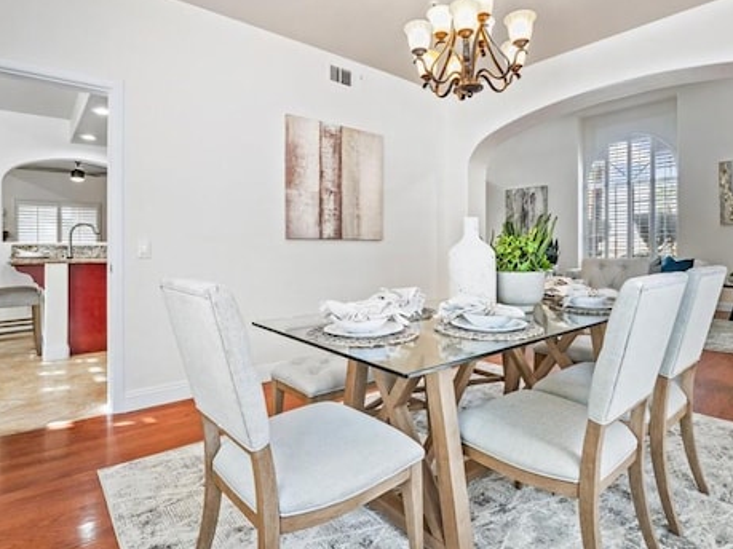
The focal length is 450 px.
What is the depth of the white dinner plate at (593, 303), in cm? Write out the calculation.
Edges: (566, 303), (613, 302)
Physical size ≈ 21.2 cm
Size in pixels = √((613 − 566)² + (303 − 302)²) = 47 px
Distance = focal length × physical size / size in pixels = 450 × 21.2 / 47 = 203.0 cm
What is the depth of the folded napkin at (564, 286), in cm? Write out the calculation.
Edges: (544, 286), (590, 287)
Physical size ≈ 25.5 cm
Size in pixels = √((590 − 544)² + (287 − 286)²) = 46 px
Distance = focal length × physical size / size in pixels = 450 × 25.5 / 46 = 249.5 cm
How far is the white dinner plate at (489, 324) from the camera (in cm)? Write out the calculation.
Edges: (449, 321), (526, 326)
Physical size ≈ 26.6 cm
Size in pixels = √((526 − 449)² + (326 − 321)²) = 77 px
Distance = focal length × physical size / size in pixels = 450 × 26.6 / 77 = 155.5 cm
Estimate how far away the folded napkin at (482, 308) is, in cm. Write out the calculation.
Edges: (436, 314), (523, 310)
Physical size ≈ 32.8 cm
Size in pixels = √((523 − 436)² + (314 − 310)²) = 87 px
Distance = focal length × physical size / size in pixels = 450 × 32.8 / 87 = 169.7 cm
